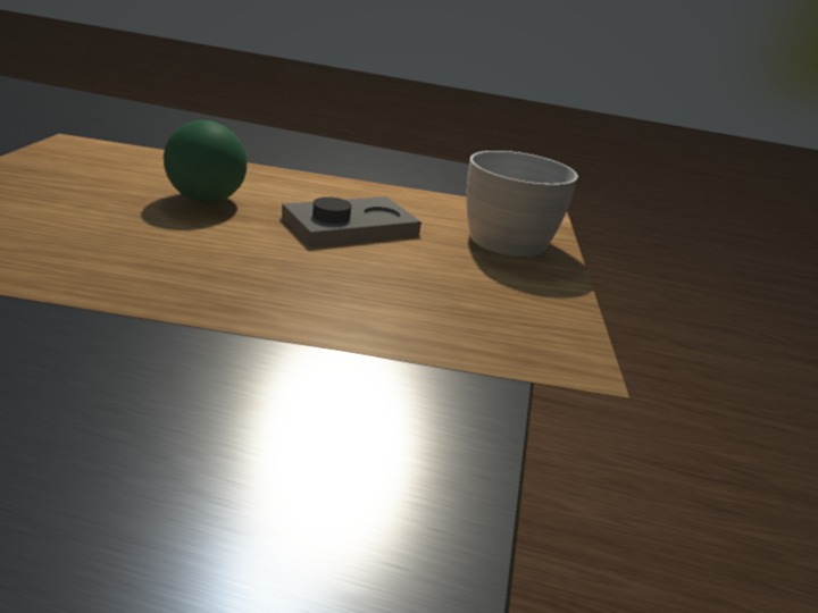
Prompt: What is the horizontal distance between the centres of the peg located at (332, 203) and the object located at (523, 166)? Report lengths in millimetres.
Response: 153

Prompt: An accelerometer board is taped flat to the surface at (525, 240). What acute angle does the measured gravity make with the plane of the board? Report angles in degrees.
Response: 15

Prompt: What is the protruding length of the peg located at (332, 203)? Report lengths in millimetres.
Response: 11

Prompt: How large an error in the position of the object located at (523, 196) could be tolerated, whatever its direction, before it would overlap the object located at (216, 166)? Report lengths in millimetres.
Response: 184

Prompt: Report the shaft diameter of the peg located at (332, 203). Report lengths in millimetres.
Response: 31

